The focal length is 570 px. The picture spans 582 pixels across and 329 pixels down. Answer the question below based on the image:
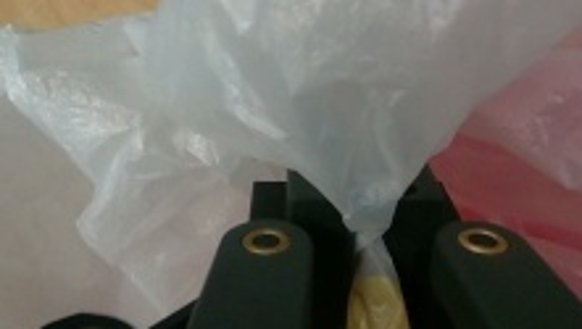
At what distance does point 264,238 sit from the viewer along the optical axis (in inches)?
3.12

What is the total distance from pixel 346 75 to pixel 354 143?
0.011 meters

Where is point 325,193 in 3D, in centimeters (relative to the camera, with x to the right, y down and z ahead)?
(0.5, 0.4, 8.8)

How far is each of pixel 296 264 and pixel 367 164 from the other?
0.074ft

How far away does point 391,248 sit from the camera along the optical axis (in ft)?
0.288

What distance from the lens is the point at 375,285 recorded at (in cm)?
8.3

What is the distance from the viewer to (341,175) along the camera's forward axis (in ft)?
0.289

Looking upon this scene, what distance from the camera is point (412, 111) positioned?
87mm

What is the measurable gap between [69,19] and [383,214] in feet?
1.386

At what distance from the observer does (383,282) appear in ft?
0.272

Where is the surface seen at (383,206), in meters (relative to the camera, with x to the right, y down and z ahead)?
(0.014, 0.006, 0.087)

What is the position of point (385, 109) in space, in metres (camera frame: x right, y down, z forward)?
(0.014, -0.009, 0.087)

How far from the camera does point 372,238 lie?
8.8 centimetres

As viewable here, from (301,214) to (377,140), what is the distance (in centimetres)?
1.6

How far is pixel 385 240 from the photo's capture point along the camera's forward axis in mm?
88

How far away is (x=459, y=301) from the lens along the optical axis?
0.069 meters

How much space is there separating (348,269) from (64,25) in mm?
422
